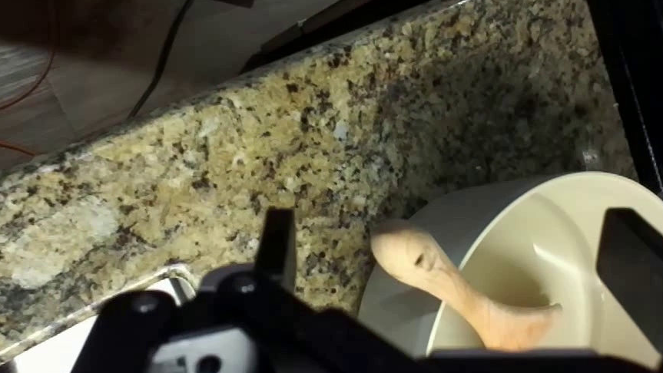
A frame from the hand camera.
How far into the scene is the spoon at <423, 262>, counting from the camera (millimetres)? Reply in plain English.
The spoon at <423, 262> appears at a camera distance of 217 mm.

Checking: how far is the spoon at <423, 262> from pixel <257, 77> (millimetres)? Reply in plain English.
The vector from the spoon at <423, 262> to pixel <257, 77> has a length of 198 mm.

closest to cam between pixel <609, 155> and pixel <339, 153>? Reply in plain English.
Out of pixel <609, 155> and pixel <339, 153>, closest to the camera is pixel <339, 153>.

